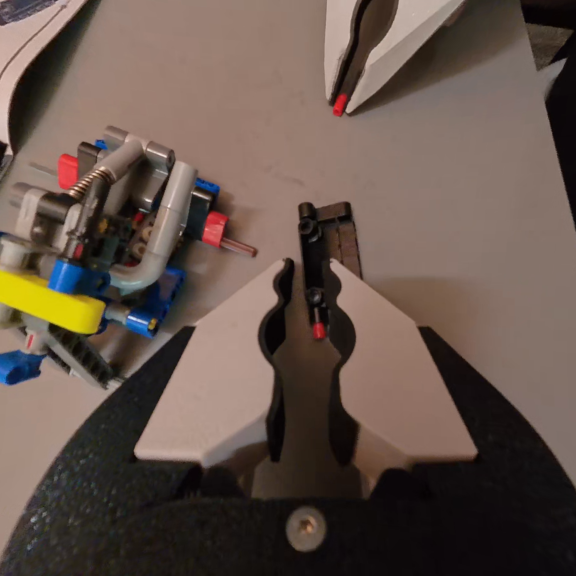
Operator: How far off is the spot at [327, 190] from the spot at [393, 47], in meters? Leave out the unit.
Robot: 0.067
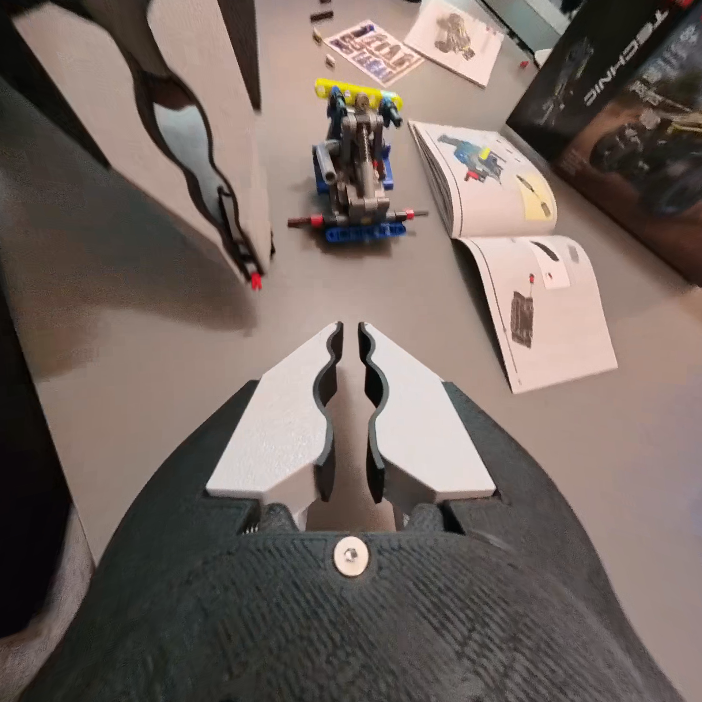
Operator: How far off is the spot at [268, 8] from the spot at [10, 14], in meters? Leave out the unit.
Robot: 0.313
